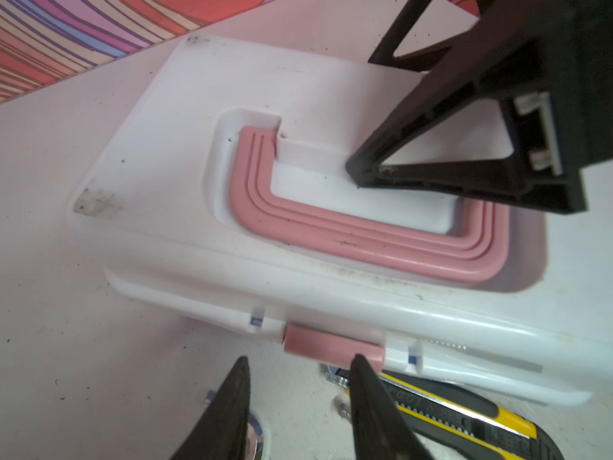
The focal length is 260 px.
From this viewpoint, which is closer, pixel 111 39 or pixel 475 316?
pixel 475 316

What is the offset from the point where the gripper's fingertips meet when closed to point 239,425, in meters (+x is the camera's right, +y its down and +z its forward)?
(-0.016, 0.005, -0.018)

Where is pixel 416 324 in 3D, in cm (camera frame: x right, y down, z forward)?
(4.0, 3.2, 9.6)

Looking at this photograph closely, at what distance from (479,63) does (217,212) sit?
0.101 m

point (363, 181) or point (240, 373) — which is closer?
point (240, 373)

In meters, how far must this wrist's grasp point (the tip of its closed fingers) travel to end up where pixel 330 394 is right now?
0.116

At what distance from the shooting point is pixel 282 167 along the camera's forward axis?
0.129 metres

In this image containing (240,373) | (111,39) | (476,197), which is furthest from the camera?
(111,39)

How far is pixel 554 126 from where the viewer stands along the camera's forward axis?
0.069 m

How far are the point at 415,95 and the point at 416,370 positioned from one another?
0.344 ft

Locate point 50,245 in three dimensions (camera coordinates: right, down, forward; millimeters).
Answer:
(-227, 13, 220)

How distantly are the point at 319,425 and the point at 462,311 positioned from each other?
0.141 meters

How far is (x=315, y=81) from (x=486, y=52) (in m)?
0.093

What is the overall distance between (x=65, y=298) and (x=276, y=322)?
202 mm

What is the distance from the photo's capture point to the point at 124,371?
0.609ft

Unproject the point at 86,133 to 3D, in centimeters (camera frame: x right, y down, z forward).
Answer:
(-24.5, -10.1, 27.6)

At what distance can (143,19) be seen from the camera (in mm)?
351

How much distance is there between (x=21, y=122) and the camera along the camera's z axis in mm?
277

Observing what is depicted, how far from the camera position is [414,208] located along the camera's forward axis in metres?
0.125

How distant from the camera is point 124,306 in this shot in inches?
8.04

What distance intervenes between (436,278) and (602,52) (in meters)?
0.077

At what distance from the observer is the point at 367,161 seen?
11.3 cm

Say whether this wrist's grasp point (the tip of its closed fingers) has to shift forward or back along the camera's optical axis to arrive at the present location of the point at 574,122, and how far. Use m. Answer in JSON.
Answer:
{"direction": "back", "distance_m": 0.028}

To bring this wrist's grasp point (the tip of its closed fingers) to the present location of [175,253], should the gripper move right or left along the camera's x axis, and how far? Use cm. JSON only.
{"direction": "left", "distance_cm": 4.6}

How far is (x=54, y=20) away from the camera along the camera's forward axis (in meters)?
0.297

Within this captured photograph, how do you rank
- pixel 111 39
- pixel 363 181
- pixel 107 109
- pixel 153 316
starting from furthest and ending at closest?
pixel 111 39 → pixel 107 109 → pixel 153 316 → pixel 363 181

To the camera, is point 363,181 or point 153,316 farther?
point 153,316
